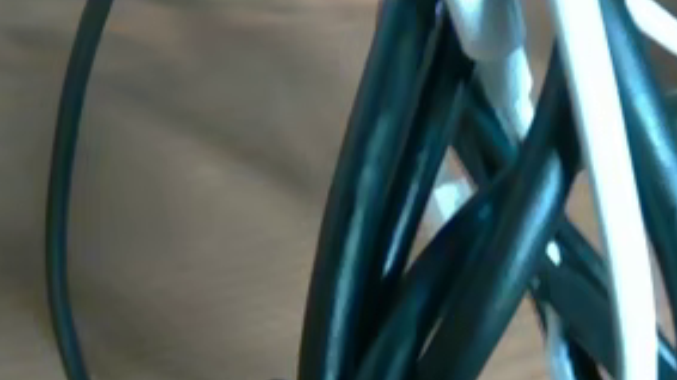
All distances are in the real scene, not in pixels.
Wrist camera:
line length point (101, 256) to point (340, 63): 11.7 centimeters
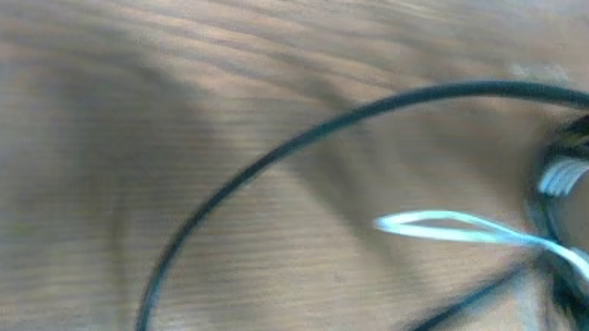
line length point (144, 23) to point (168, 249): 11.8 centimeters
